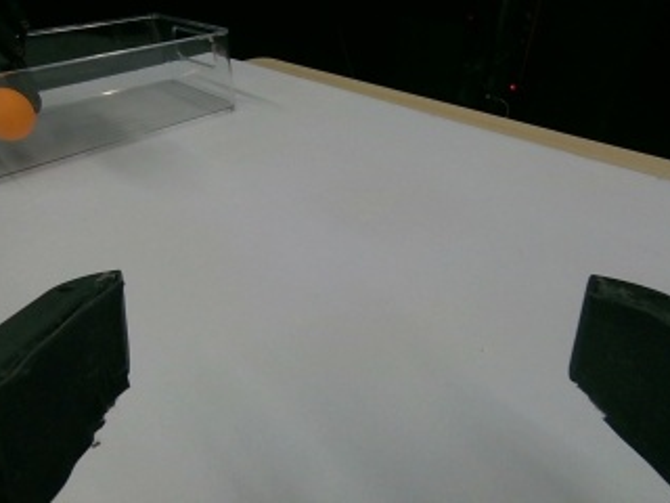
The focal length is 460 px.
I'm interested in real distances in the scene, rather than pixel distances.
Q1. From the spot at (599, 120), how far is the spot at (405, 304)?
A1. approx. 1322 mm

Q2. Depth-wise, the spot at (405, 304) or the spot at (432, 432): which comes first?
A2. the spot at (432, 432)

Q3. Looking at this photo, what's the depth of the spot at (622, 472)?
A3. approx. 168 mm

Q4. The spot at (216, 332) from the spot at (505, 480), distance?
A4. approx. 138 mm

